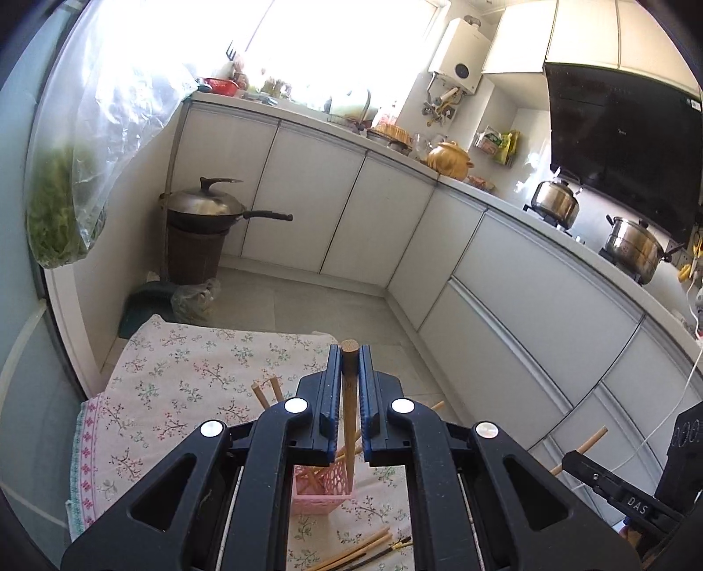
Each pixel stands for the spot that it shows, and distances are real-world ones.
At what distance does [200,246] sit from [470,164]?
126.6 cm

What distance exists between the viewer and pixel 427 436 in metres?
0.07

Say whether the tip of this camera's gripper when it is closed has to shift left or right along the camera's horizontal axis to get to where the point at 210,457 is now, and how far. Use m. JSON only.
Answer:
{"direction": "left", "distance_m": 0.039}

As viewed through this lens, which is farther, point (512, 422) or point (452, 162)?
point (452, 162)

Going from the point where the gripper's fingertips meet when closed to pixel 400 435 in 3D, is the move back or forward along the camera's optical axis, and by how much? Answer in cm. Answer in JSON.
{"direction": "back", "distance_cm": 5.8}

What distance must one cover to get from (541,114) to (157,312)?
2.24 metres

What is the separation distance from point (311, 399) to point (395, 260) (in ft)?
4.56

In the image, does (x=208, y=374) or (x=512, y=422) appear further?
(x=512, y=422)

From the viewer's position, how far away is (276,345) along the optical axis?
1.853 feet

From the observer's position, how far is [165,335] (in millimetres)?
458

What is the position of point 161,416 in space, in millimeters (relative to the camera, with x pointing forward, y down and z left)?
(318, 207, 303)

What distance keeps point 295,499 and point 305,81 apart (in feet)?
5.99

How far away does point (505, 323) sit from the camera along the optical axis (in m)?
0.80

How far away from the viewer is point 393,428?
2.96 inches

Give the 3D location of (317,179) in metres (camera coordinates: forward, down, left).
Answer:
(1.094, -0.463, 0.147)

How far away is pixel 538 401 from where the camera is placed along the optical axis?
0.62 m

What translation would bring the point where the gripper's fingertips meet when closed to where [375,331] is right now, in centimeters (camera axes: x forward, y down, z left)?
(113.2, 17.5, -11.1)

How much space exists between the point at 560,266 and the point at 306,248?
1057 mm

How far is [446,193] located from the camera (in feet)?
3.85

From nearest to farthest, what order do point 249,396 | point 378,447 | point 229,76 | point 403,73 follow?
1. point 378,447
2. point 249,396
3. point 229,76
4. point 403,73

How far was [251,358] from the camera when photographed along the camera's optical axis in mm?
506

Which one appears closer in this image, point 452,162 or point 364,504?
point 364,504

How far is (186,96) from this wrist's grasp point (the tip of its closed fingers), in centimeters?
31.9

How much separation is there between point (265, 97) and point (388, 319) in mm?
1408

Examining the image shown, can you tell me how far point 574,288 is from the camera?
582 millimetres

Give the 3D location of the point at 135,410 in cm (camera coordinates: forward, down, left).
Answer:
(29.8, 19.9, 34.7)

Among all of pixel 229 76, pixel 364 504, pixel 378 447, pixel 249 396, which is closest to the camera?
pixel 378 447
